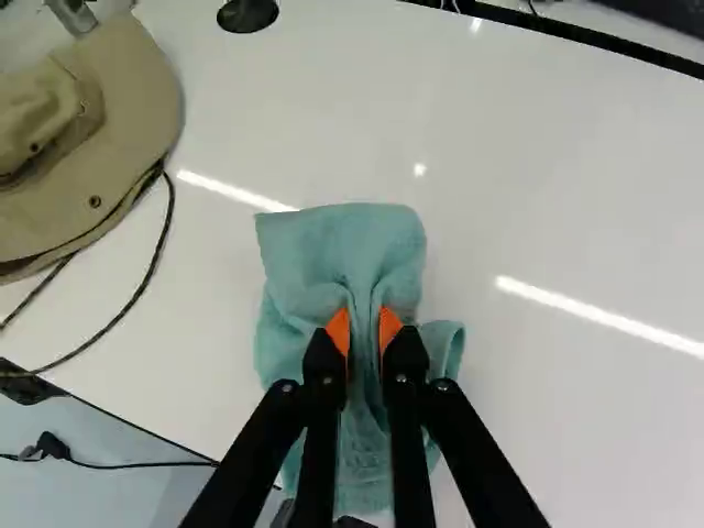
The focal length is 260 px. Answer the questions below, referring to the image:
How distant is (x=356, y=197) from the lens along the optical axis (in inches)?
10.71

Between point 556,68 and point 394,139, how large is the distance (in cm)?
24.3

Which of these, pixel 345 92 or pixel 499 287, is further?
pixel 345 92

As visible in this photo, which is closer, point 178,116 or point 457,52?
point 178,116

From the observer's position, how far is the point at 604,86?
319 millimetres

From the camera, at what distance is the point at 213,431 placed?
20.7cm

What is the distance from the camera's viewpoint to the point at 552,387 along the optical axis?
21.4 cm

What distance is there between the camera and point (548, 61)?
0.332m

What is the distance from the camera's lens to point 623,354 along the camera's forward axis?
0.221 meters

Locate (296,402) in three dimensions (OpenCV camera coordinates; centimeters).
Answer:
(-2.9, 5.8, 11.9)

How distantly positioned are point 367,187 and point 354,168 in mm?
28

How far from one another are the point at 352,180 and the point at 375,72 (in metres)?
0.165

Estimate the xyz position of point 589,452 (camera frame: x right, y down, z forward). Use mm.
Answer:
(178, 140, 199)

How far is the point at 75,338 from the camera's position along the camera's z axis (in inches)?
9.06

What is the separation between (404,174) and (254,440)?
0.862ft

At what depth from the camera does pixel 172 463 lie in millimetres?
843

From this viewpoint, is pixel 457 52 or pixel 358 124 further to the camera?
pixel 457 52

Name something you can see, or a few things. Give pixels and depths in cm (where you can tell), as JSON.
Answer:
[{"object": "tan hat", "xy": [138, 98], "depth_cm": 28.9}, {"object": "white table", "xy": [550, 198], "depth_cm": 26.9}, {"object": "snagged cord", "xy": [144, 283]}]
